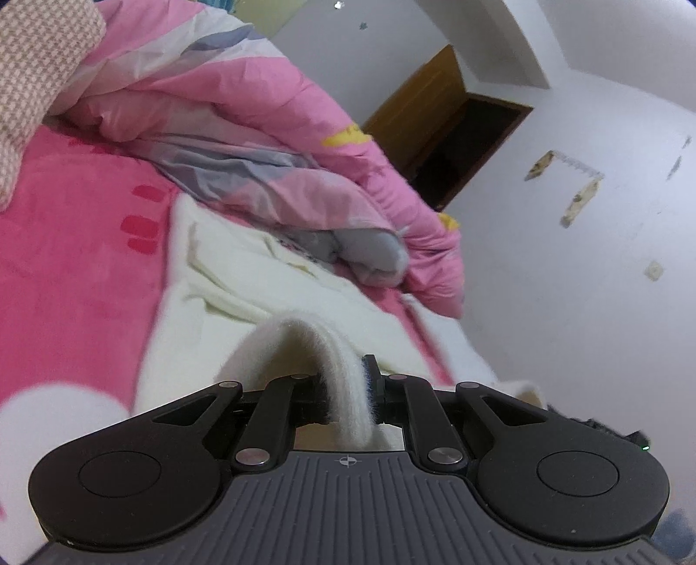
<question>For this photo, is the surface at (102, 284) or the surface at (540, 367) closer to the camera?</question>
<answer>the surface at (102, 284)</answer>
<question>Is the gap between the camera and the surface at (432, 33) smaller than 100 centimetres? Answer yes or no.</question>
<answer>no</answer>
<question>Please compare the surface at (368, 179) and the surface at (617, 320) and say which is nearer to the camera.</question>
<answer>the surface at (368, 179)</answer>
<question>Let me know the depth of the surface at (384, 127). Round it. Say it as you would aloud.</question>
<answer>two hundred thirty-three centimetres</answer>
